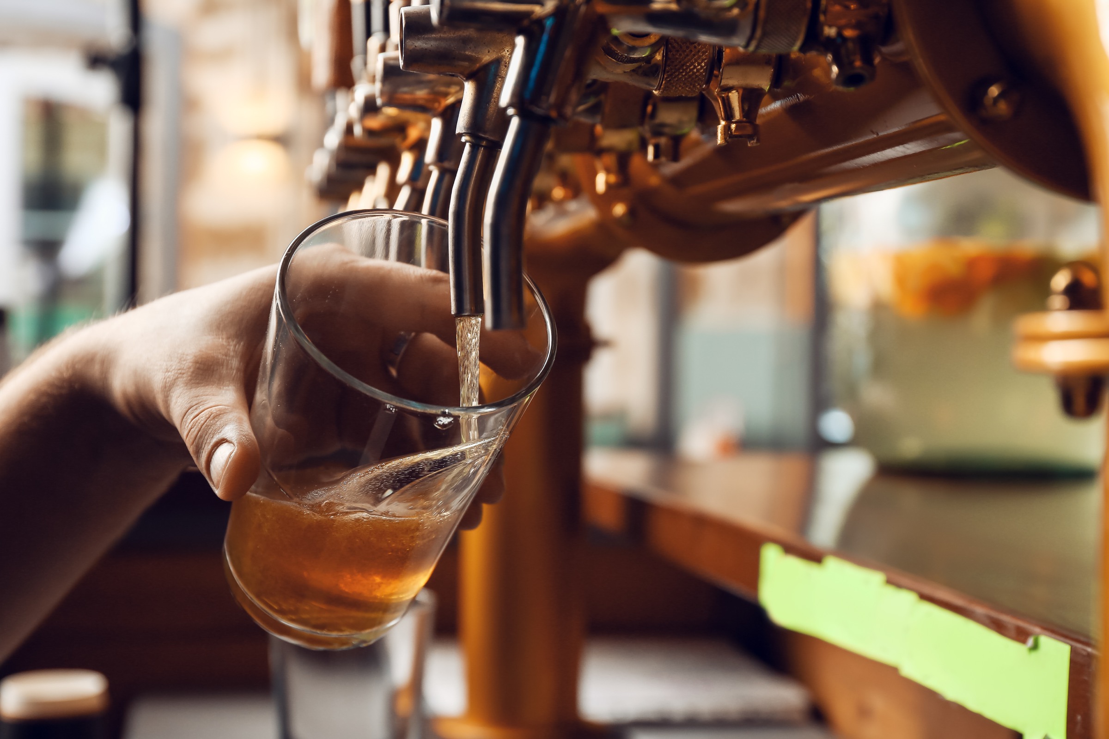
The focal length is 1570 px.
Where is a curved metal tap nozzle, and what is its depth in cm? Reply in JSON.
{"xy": [510, 220], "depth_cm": 41.9}
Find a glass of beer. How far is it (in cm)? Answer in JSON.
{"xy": [370, 427], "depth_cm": 50.8}
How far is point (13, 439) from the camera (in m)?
0.692
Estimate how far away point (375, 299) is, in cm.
56.0
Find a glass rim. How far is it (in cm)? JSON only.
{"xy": [369, 388], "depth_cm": 48.7}
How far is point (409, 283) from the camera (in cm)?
56.5
